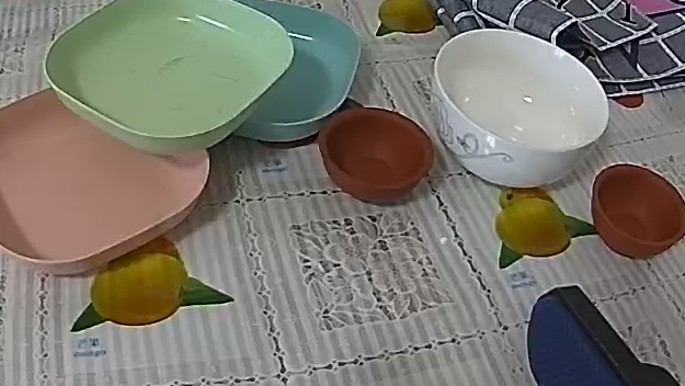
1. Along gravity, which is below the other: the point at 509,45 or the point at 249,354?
The point at 249,354 is lower.
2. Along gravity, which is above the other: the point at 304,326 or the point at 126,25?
It's the point at 126,25.
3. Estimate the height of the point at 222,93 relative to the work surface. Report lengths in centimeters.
Its height is 3.2 cm.
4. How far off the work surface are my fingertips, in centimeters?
I'd estimate 20.4 cm.
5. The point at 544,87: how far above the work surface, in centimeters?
It's 3.8 cm up.
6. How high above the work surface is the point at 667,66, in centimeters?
It's 2.4 cm up.
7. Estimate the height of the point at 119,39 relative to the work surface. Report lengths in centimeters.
Its height is 4.0 cm.
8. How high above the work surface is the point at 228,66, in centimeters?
Its height is 3.7 cm.
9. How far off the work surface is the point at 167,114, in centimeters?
Its height is 2.8 cm.
